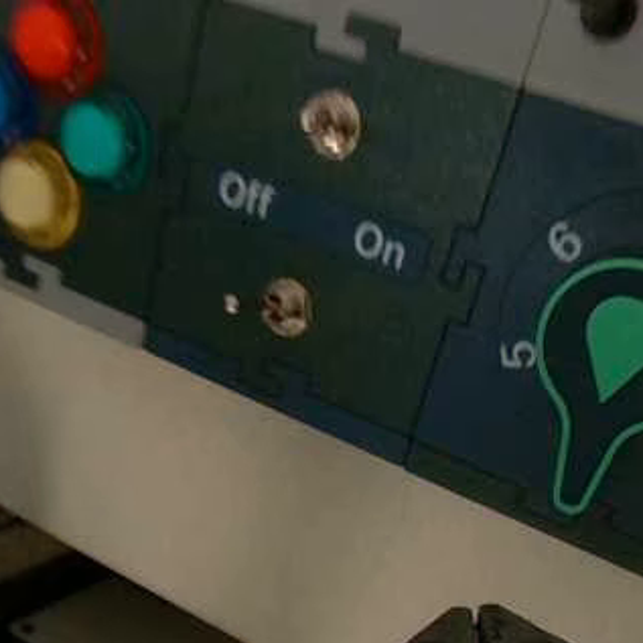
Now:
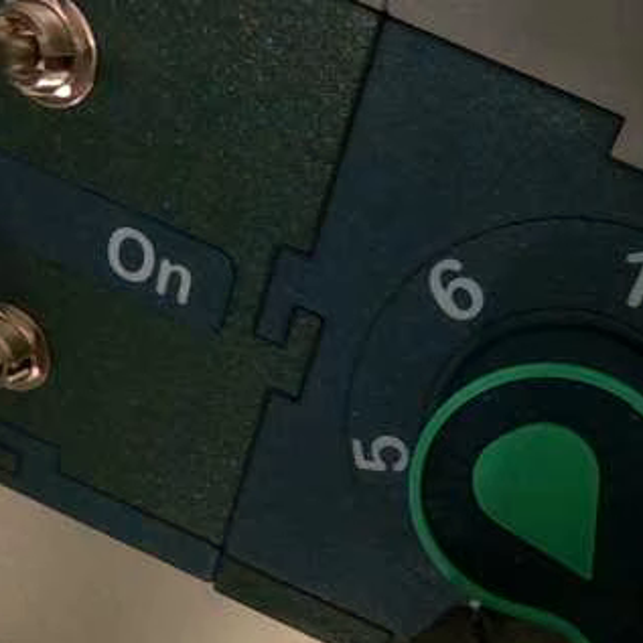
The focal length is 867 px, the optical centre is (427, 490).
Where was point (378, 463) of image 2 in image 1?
[516, 361]
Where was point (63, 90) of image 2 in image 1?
[339, 148]
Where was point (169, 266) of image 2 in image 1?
[391, 245]
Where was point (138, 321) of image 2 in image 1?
[369, 281]
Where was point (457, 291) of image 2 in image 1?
[565, 242]
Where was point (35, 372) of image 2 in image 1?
[301, 322]
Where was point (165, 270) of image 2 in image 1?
[388, 248]
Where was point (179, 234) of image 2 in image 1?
[399, 224]
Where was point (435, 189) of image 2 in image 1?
[551, 183]
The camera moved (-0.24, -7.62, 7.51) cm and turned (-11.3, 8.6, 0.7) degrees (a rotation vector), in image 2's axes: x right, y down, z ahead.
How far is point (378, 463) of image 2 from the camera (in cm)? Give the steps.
Match in image 1: (516, 361)
Lens distortion: small
With the camera's turn undone = (516, 361) rotated by (11.3, -8.6, -0.7) degrees = (384, 179)
Parallax in y = 179 − 463 = -284 px
Pixels from centre = 179 − 490 = -311 px
Depth = (focal length × move down − pixels from centre × move ahead) ÷ parallax = (867 × (-7.62) − (-311) × 7.51) ÷ (-284) = (-6606.54 − (-2335.61)) ÷ (-284) = -4270.93 ÷ (-284) = 15.0 cm
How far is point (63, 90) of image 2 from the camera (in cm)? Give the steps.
Match in image 1: (339, 148)
Lens distortion: small
With the camera's turn undone = (339, 148) rotated by (11.3, -8.6, -0.7) degrees = (181, -82)
Parallax in y = -82 − 90 = -172 px
Pixels from centre = -82 − 490 = -572 px
Depth = (focal length × move down − pixels from centre × move ahead) ÷ parallax = (867 × (-7.62) − (-572) × 7.51) ÷ (-172) = (-6606.54 − (-4295.72)) ÷ (-172) = -2310.82 ÷ (-172) = 13.4 cm
